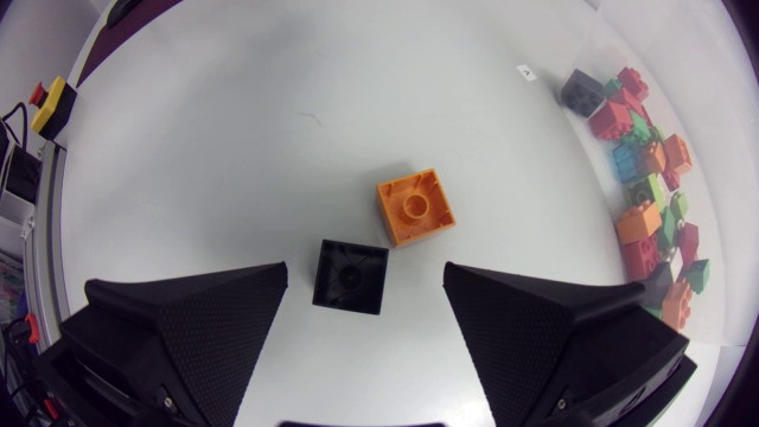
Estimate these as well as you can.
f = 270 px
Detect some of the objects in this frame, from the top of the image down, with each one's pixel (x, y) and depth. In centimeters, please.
black toy block: [581, 93], 15.2 cm
orange toy block: [414, 206], 13.8 cm

